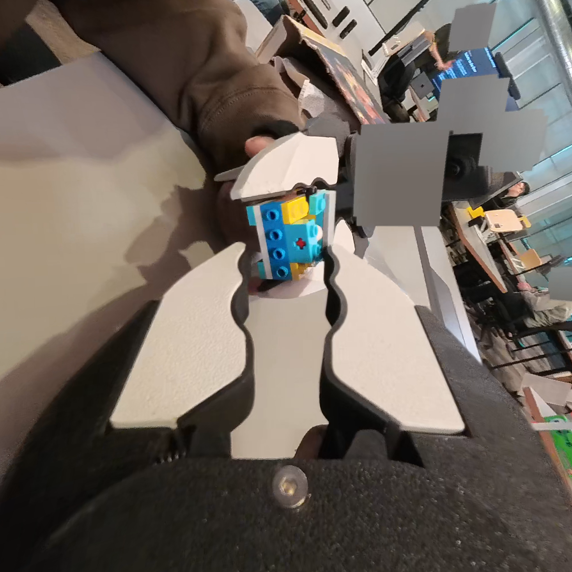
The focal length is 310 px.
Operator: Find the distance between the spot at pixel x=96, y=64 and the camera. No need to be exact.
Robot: Approximately 24 centimetres.
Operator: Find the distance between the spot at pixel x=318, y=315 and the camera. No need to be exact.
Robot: Approximately 32 centimetres.
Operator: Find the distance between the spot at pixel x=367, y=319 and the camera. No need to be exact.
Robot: Approximately 9 centimetres.
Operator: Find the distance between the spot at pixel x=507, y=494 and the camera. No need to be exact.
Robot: Approximately 6 centimetres.
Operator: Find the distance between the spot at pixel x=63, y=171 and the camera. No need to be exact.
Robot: Approximately 19 centimetres.
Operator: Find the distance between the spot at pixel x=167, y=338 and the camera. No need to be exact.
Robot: Approximately 8 centimetres.
